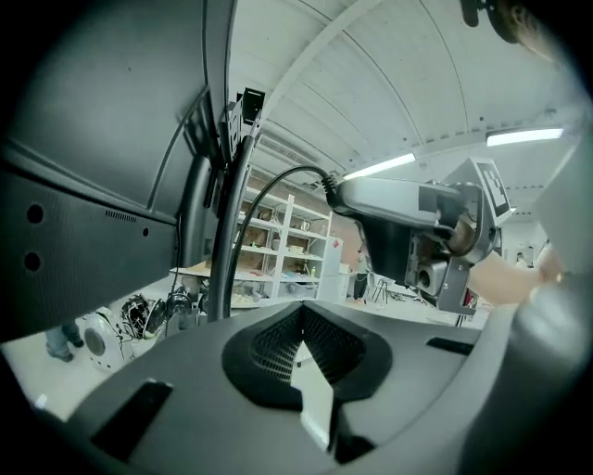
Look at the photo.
What distance separates point (x=193, y=190) from the camera?
I'd say 0.32 m.

Say the depth of the stand pole at (x=232, y=232).
I'd say 0.46 m.

Identify the one closer to the camera: point (x=406, y=222) or point (x=296, y=211).
Closer: point (x=406, y=222)

camera to point (x=316, y=161) distance pls
I'd say 2.74 m.

Which of the two, point (x=344, y=156) or point (x=277, y=213), is further from the camera?
Point (x=277, y=213) sits farther back.

Point (x=299, y=222) is how far from the camera?
Close to 3.30 m.

